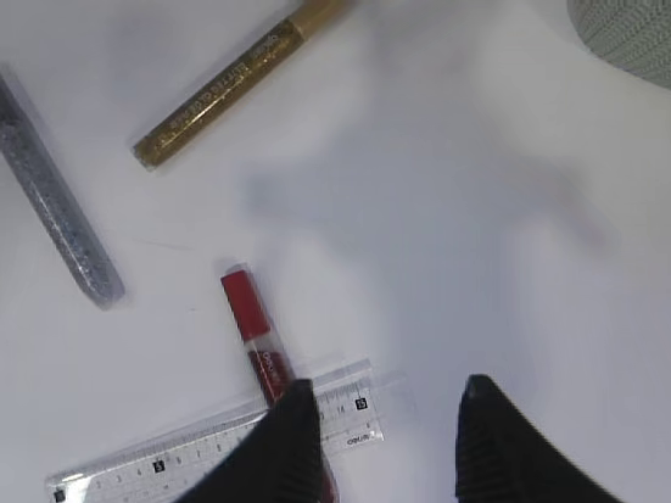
Input: To stop the red glue pen at column 263, row 344 from being pushed sideways into the silver glue pen at column 22, row 149, which side of the red glue pen at column 263, row 344 should a stopper go on, right or left, as the camera sees it?
A. right B. left
Output: B. left
Input: Suppose the image is mirrored top-to-bottom; is the silver glue pen at column 22, row 149 then positioned lower in it than the red glue pen at column 263, row 344?
A. yes B. no
Output: A. yes
Input: Sweeping the gold glue pen at column 298, row 27 closer to the silver glue pen at column 22, row 149: fingers go on which side of the gold glue pen at column 298, row 27, left or right, in the camera view?
A. right B. left
Output: A. right
Input: If the gripper was sweeping leftward in the camera view to line up with the red glue pen at column 263, row 344 and stopped now, which describes its error, overshot or stopped short?
A. overshot B. stopped short
Output: B. stopped short
